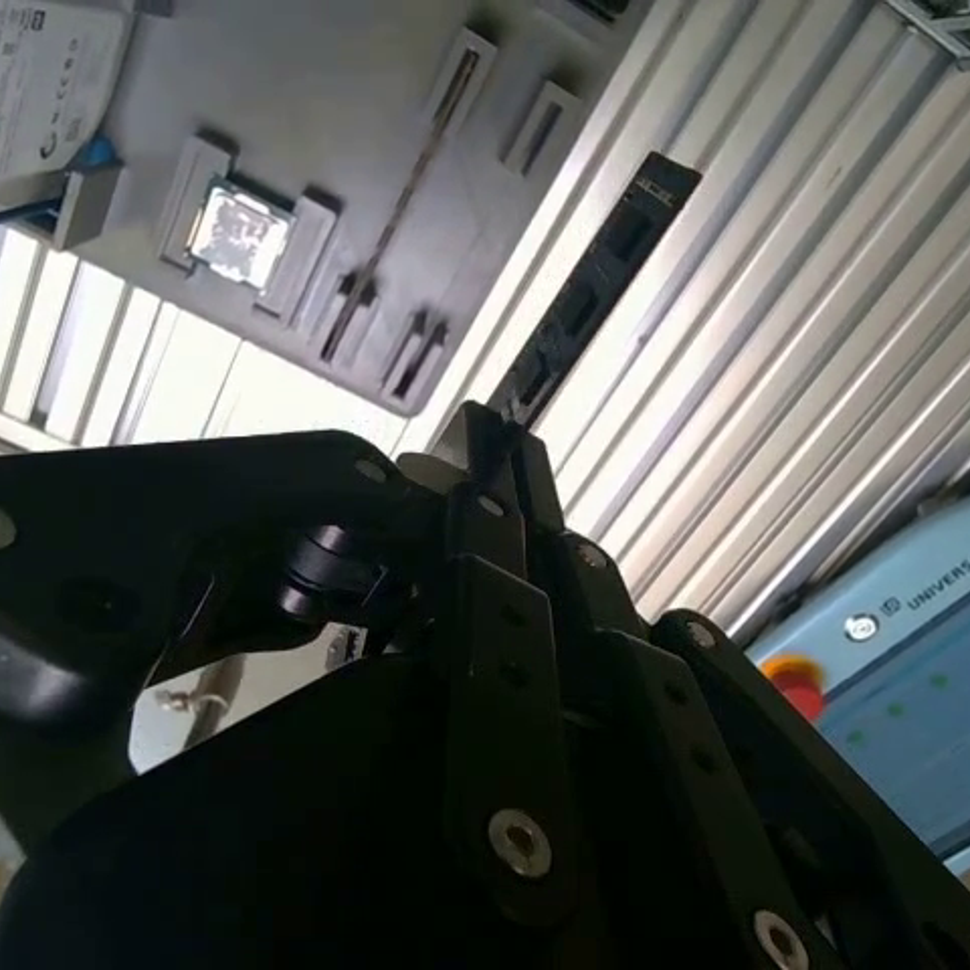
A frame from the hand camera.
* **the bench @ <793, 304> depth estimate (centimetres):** 36.0
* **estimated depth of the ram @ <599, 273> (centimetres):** 13.9
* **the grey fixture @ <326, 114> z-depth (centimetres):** 31.8
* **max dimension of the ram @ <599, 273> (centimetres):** 5.3
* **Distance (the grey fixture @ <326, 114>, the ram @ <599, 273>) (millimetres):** 225
